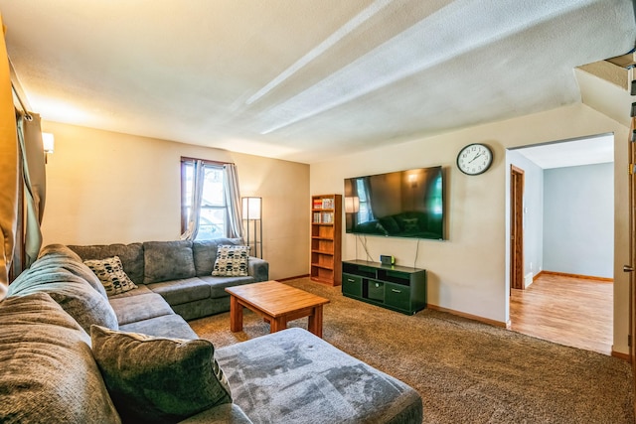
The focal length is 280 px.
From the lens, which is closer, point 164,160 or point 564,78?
point 564,78

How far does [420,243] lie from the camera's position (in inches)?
153

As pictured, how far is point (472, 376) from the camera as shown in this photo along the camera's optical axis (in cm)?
215

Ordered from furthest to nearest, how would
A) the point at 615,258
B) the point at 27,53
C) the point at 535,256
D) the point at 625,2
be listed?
the point at 535,256, the point at 615,258, the point at 27,53, the point at 625,2

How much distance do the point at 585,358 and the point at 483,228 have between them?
56.8 inches

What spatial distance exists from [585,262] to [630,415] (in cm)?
496

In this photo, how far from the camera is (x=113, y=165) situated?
11.8 feet

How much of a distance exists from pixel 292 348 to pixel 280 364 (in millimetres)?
188

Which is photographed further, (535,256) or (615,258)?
(535,256)

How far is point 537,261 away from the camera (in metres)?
5.58

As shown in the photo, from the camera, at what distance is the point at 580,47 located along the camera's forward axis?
1.74 meters

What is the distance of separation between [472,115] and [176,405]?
11.1ft

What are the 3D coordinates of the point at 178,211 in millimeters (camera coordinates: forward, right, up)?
(4074, -2064, 15)

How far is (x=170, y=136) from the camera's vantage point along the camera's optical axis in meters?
3.80

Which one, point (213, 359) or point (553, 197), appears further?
point (553, 197)

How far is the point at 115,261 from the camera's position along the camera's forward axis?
311 centimetres

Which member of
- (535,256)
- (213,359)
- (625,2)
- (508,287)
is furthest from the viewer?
(535,256)

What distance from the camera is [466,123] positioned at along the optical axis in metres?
3.22

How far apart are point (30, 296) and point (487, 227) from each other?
3.82m

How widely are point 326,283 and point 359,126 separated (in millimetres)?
2946

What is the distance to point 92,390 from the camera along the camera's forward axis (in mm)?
747

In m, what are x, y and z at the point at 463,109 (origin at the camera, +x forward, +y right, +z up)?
(2.79, 1.47, 1.04)

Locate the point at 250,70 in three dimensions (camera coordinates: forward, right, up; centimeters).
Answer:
(206, -50, 106)
